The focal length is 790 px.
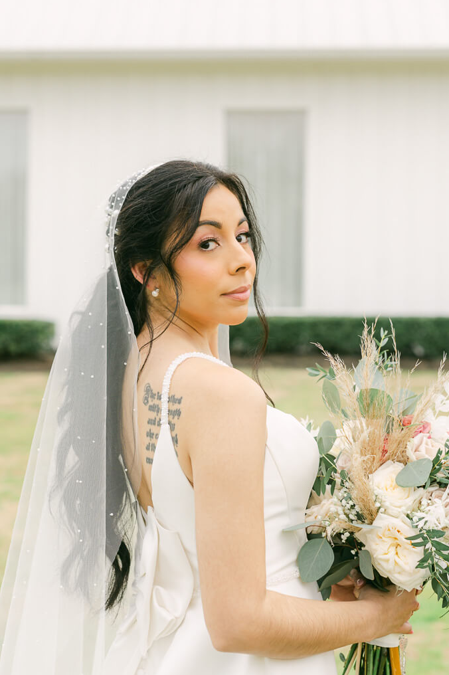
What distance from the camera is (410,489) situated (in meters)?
1.83

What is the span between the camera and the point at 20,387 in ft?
35.2

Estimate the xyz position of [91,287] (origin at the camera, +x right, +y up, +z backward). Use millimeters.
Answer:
(-341, 129, -2030)

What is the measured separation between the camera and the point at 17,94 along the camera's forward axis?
1348cm

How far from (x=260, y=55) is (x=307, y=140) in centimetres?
161

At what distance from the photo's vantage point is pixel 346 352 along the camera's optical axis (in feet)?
41.6

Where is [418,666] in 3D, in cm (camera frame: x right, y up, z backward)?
(96, -162, -390)

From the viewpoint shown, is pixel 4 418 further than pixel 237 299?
Yes

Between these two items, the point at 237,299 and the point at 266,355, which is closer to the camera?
the point at 237,299

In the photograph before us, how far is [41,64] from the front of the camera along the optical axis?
1335 cm

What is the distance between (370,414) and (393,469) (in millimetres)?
136

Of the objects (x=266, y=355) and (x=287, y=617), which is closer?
(x=287, y=617)

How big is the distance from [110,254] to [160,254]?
165 millimetres

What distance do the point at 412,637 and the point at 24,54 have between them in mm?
11480

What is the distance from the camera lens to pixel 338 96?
1305 cm

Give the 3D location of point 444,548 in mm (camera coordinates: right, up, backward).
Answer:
(489, -470, -1757)

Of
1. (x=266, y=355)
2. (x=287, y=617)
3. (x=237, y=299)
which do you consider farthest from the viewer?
(x=266, y=355)

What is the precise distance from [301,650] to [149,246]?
985 millimetres

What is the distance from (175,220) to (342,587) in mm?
1019

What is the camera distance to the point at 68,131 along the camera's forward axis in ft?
44.1

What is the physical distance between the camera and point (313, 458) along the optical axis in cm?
188

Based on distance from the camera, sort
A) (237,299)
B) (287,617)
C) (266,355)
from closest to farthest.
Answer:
(287,617), (237,299), (266,355)

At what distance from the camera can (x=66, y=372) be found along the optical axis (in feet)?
6.53
